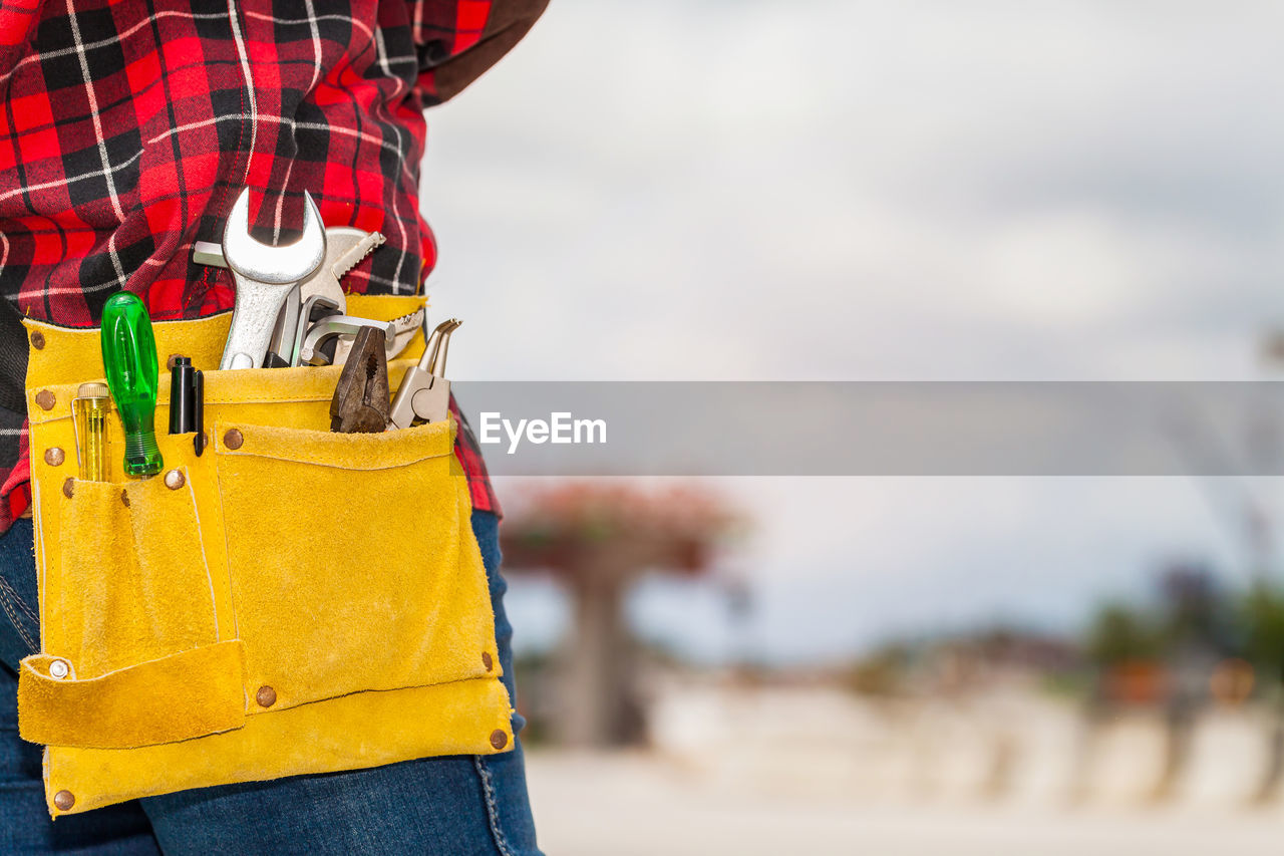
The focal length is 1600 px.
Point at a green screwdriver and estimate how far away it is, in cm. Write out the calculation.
Position in the image: (132, 379)
Opposite edges: (122, 292), (145, 477)
Size in the image = √((145 − 122)² + (477 − 292)²) = 186 px
Actual size ≈ 10.2 cm
Depth = focal length × actual size ÷ size in the image = 1600 × 10.2 ÷ 186 = 87.7 cm
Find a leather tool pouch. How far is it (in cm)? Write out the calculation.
Position in the image: (249, 587)
Opposite edges: (37, 553), (492, 626)
Size in the image = √((492 − 37)² + (626 − 553)²) = 461 px
Actual size ≈ 26.0 cm
Depth = focal length × actual size ÷ size in the image = 1600 × 26.0 ÷ 461 = 90.2 cm
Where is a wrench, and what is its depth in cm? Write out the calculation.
Position in the image: (265, 279)
Opposite edges: (235, 367), (305, 192)
Size in the image = √((305 − 235)² + (367 − 192)²) = 188 px
Actual size ≈ 11.2 cm
Depth = focal length × actual size ÷ size in the image = 1600 × 11.2 ÷ 188 = 95.3 cm
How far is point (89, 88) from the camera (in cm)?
98.4
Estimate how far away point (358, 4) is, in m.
1.019
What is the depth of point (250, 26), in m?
0.982
